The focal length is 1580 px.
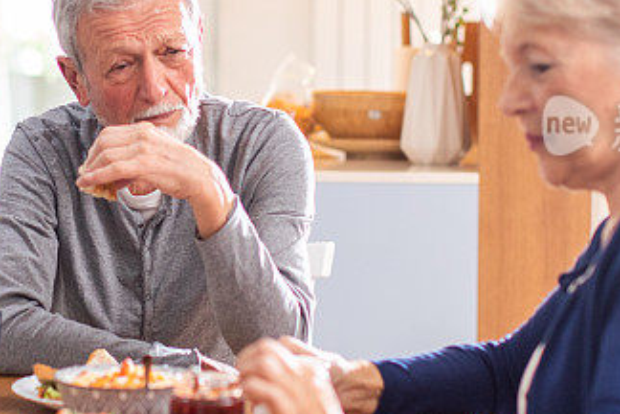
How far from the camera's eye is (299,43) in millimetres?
5481

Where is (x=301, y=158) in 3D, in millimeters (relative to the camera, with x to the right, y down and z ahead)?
(-13, -73, 2367)

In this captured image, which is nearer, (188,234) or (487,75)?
(188,234)

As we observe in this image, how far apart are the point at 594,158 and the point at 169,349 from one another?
67cm

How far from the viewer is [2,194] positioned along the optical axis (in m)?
2.31

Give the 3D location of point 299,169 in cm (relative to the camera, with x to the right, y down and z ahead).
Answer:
(-2, -6, 235)

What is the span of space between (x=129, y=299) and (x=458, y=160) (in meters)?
2.06

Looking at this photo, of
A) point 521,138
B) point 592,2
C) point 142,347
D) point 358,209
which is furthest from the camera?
point 358,209

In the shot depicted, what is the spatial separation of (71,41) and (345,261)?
1745 millimetres

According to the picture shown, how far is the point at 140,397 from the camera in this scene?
1687 millimetres

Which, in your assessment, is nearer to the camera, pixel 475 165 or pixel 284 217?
pixel 284 217

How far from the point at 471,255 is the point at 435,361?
2134mm

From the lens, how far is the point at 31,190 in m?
2.31

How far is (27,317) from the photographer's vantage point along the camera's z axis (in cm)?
209

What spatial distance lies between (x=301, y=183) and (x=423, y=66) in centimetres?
187

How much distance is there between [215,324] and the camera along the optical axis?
227 centimetres

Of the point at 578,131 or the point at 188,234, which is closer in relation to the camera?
the point at 578,131

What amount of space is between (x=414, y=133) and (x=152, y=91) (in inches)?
77.4

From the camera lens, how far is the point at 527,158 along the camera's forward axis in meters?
3.04

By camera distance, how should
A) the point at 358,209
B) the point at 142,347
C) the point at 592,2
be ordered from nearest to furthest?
the point at 592,2 → the point at 142,347 → the point at 358,209

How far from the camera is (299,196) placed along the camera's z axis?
2.32 m

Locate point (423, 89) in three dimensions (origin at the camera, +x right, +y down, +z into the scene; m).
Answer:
(0.30, -0.31, 4.17)

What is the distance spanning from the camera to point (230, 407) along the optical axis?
157 cm
